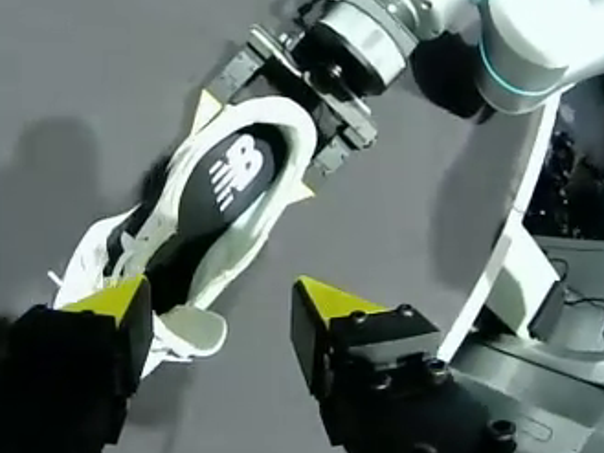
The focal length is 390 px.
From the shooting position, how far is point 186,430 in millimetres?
356

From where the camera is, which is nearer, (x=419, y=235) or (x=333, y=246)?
(x=333, y=246)

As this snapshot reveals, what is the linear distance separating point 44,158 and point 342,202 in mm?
282

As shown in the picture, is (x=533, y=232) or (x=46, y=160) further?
(x=533, y=232)

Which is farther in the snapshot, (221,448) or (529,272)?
(529,272)

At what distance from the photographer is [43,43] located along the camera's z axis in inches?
10.10

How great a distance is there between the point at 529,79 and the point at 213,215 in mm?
305

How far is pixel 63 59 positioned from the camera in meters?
0.27

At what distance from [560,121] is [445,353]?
72.62 inches

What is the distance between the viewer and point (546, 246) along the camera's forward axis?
1.15 meters

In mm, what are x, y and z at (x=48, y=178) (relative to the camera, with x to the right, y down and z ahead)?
(-213, -32, 278)

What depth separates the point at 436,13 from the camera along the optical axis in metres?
0.26

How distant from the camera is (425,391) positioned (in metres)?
0.07

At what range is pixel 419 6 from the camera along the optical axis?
0.831 feet

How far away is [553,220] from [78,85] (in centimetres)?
179.5

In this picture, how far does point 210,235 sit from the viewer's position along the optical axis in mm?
304

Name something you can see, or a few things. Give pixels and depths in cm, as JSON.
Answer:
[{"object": "shoe", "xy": [201, 206], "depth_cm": 29.4}]

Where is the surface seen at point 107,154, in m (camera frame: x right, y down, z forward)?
(-0.164, -0.056, 0.296)
